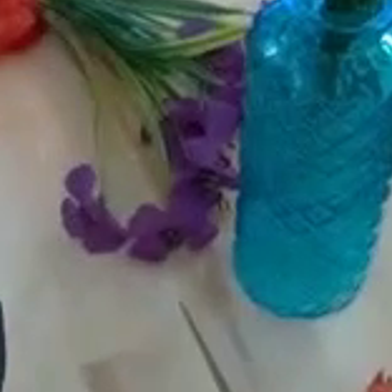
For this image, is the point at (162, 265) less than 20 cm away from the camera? No.
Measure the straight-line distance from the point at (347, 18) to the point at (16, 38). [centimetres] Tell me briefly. 22.5 cm
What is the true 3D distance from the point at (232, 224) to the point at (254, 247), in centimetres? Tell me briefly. Somewhere around 4.5 cm.
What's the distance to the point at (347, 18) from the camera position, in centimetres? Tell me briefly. Approximately 22.9 cm.
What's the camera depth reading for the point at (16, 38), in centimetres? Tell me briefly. Maybe 40.9 cm.
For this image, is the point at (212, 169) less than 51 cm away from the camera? Yes.
